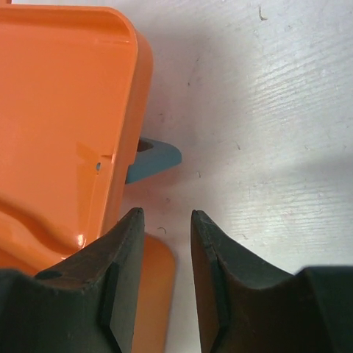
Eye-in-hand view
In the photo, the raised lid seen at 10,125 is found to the left of the gripper.
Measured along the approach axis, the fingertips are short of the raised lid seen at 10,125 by 0.09 m.
